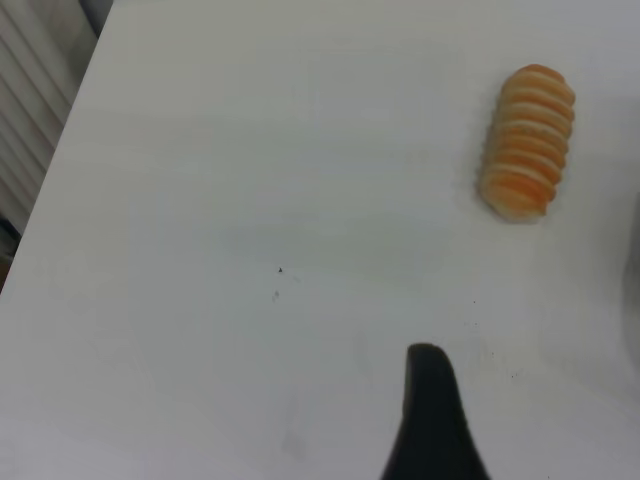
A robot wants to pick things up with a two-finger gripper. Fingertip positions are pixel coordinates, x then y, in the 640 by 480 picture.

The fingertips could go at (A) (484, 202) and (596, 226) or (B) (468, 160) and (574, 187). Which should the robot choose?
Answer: B

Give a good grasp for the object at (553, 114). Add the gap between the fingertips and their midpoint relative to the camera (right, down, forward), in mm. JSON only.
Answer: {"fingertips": [[477, 137], [576, 159]], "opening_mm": 84, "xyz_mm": [170, -84, 526]}

